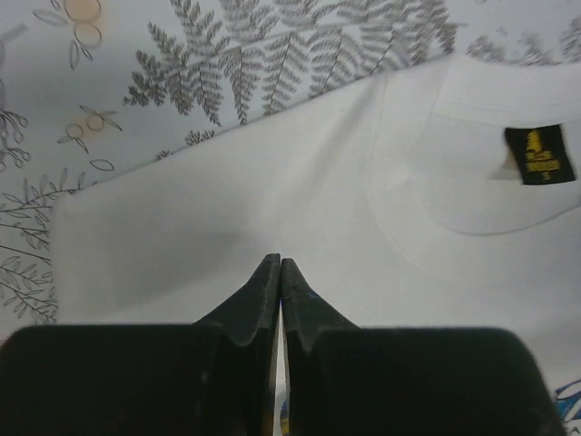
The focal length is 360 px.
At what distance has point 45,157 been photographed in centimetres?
14.6

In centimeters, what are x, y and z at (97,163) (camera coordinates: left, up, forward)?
(8.0, 2.5, 15.1)

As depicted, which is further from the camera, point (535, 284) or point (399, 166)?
point (535, 284)

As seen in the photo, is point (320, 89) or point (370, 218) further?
point (370, 218)

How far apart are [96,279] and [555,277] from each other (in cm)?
26.9

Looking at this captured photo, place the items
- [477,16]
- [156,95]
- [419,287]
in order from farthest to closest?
1. [419,287]
2. [477,16]
3. [156,95]

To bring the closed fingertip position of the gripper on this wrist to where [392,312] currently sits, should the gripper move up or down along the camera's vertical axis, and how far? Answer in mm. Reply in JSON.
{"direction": "down", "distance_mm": 35}

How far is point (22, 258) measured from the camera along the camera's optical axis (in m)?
0.154

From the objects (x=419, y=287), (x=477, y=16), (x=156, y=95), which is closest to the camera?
(x=156, y=95)

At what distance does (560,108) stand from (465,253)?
96 millimetres

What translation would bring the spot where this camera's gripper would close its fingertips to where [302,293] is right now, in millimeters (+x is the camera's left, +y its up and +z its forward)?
(-7, -2, -50)

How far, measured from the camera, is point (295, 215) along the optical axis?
17.8 cm

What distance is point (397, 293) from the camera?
0.667ft

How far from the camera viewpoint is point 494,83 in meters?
0.183

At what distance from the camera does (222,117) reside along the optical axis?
0.158 m

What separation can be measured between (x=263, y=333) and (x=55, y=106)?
0.132 meters

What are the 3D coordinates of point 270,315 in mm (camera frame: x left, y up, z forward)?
(3, -23, 85)

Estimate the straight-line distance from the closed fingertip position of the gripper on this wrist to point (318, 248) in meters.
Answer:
0.041

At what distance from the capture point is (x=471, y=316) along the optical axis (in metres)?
0.220

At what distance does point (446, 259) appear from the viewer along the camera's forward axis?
0.205 meters

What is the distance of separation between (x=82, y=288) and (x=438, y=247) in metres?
0.186

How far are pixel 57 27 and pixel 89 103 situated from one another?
2.9cm

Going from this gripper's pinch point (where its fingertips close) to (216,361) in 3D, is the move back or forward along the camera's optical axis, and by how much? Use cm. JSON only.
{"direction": "back", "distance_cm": 11.7}

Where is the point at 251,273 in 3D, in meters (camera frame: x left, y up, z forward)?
(0.016, -0.027, 0.180)

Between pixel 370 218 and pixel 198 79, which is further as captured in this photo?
pixel 370 218

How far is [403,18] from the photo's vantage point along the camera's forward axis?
16.4cm

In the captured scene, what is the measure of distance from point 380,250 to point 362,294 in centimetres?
2.7
